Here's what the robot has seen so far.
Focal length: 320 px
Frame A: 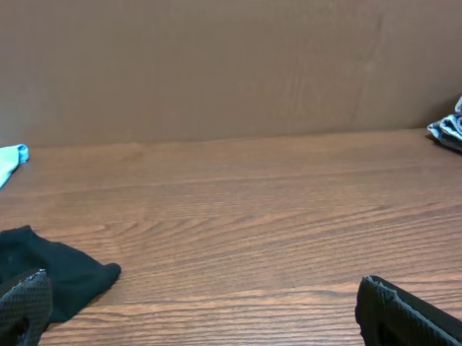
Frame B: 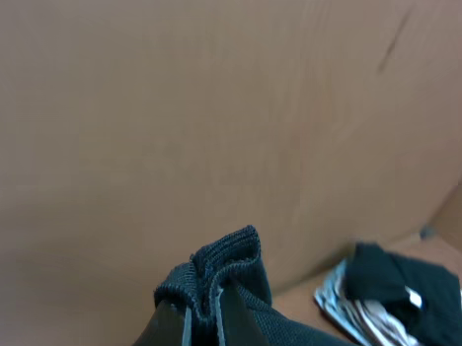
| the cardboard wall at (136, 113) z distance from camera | 277 mm |
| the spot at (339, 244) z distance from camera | 770 mm |
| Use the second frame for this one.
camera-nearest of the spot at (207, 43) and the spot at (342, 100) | the spot at (207, 43) |
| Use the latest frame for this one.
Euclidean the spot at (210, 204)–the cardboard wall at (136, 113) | 181 mm |
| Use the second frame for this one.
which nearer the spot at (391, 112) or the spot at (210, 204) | the spot at (210, 204) |
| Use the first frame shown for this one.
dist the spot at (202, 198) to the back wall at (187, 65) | 244 mm |
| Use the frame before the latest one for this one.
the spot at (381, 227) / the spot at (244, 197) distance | 172 mm |
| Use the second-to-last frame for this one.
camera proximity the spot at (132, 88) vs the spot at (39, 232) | the spot at (39, 232) |
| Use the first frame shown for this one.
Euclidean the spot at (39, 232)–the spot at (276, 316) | 286 mm |
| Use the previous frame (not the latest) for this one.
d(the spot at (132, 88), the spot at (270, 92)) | 249 mm |
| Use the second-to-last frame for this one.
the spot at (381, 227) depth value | 397 mm |
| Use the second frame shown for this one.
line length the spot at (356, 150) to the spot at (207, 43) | 360 mm |
